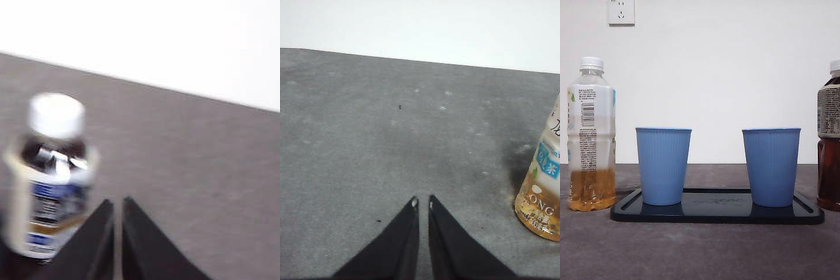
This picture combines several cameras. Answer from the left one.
1. How far away from the viewer does the dark bottle at (53, 175) sit? Roughly is fine.
About 10 inches
2. To pick up the dark bottle at (53, 175), how wide is it across? Roughly is fine.
About 2 inches
3. I'm curious how long the dark bottle at (53, 175) is. Roughly is fine.
About 5 inches
